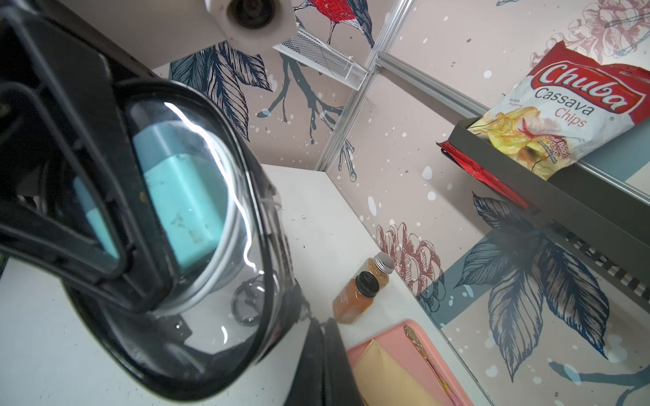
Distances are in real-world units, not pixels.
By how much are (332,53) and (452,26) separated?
311mm

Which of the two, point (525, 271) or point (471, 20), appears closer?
point (525, 271)

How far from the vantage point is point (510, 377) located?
0.49 m

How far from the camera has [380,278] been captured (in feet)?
1.51

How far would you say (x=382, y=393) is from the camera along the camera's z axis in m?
0.37

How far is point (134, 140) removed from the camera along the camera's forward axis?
74mm

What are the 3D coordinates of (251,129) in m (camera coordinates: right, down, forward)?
(-0.224, -0.207, 0.714)

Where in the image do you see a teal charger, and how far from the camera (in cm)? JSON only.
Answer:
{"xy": [183, 204], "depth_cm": 7.3}

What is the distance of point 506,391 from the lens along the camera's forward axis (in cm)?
48.9

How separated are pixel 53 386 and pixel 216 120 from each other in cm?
35.3

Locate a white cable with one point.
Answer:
(233,225)

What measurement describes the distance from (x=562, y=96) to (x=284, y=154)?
702 mm

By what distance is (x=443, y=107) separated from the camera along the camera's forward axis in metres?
0.60

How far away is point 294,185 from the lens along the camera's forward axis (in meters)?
0.73

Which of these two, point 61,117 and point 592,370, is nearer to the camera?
point 61,117

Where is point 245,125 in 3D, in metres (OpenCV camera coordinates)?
(-0.236, -0.214, 0.697)

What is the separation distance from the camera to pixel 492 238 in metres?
0.52

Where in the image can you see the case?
(211, 334)

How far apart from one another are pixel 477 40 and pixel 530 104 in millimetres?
248

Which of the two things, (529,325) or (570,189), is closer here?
(570,189)
